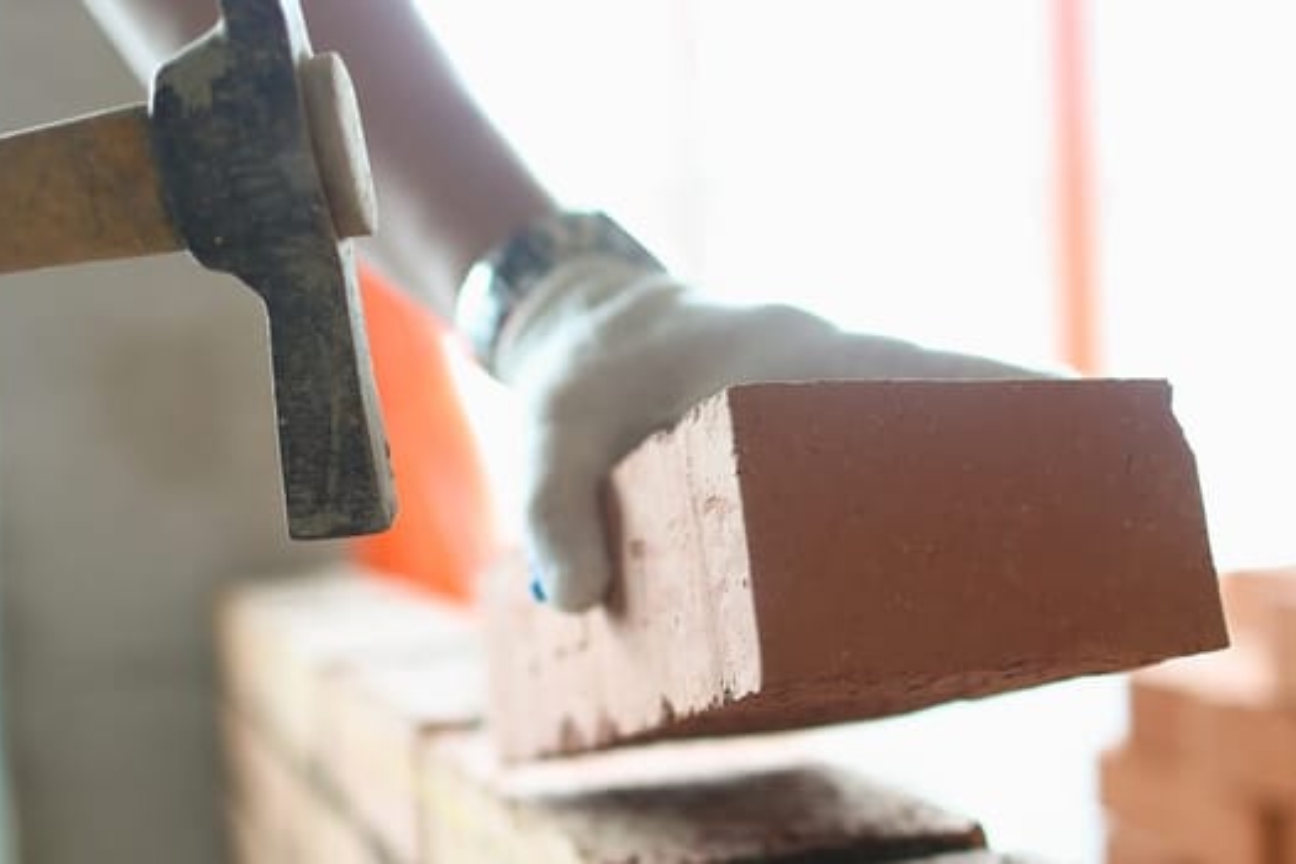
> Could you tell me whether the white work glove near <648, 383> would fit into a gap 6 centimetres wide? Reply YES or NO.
NO
